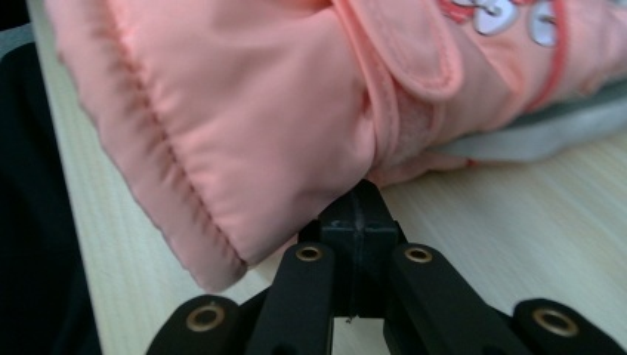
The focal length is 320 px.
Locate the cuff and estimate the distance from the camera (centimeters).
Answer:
(224, 133), 7.7 centimeters

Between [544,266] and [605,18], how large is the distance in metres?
0.084

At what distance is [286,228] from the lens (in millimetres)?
84

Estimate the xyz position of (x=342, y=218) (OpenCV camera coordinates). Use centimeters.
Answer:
(0.8, 1.0, 8.1)

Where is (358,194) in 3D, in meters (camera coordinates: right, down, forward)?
(0.014, 0.005, 0.094)

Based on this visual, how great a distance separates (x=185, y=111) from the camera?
3.01 inches

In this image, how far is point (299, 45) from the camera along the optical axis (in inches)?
3.04

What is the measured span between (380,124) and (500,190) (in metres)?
0.080

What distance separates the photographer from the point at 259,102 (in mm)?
77

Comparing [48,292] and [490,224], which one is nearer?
[490,224]

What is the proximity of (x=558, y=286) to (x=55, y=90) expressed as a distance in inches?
10.83

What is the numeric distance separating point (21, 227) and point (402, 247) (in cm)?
28.0

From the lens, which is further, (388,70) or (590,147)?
(590,147)

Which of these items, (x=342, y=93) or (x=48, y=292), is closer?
(x=342, y=93)

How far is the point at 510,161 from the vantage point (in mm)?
135

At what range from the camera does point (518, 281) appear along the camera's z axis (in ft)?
0.389

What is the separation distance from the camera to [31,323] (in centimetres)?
20.6

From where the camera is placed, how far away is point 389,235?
0.075 metres
